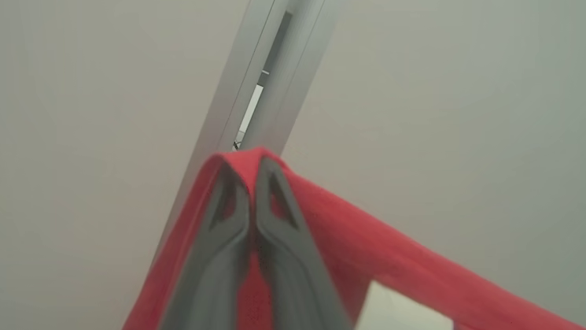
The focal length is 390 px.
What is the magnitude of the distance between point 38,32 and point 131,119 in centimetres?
8.4

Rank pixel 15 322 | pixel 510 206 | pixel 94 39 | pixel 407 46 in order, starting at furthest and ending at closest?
pixel 510 206 > pixel 407 46 > pixel 15 322 > pixel 94 39

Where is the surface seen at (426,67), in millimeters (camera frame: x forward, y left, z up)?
(368, -125, 92)

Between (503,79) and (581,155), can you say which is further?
(581,155)

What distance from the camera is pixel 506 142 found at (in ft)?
1.407

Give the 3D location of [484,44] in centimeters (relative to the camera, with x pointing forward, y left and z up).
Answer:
(38.7, -18.7, 11.9)

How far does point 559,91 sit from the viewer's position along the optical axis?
1.395 feet

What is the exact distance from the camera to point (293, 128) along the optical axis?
339 mm

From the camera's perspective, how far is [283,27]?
0.314 m

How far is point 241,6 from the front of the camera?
0.288 meters

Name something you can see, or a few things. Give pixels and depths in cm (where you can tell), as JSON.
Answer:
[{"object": "garment", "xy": [383, 258]}, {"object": "silver aluminium post", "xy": [289, 15], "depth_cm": 31.2}]

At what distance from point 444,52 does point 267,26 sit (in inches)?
6.96

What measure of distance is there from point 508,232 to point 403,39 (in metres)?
0.263

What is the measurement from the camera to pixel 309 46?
1.062 feet

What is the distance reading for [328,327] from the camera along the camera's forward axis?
6.5 cm

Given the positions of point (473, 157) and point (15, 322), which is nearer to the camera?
point (15, 322)

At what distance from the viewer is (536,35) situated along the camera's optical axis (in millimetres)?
399

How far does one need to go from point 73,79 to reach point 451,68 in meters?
0.331
